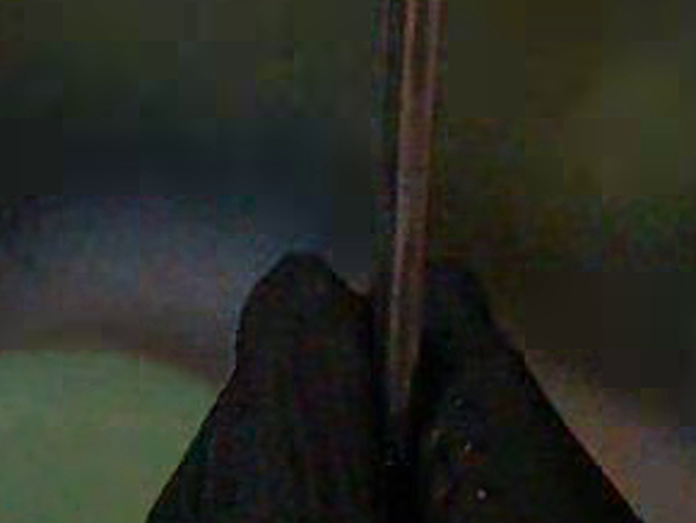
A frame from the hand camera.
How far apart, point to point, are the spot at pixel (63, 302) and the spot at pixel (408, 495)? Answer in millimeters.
216 millimeters.
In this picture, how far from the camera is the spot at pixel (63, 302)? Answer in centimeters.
27.1 centimeters.
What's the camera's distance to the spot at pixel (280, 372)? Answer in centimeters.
7.3 centimeters.
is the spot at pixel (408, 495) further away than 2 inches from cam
Yes.
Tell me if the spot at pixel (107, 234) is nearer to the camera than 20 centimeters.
No.
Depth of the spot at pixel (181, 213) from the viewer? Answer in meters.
0.277 meters.
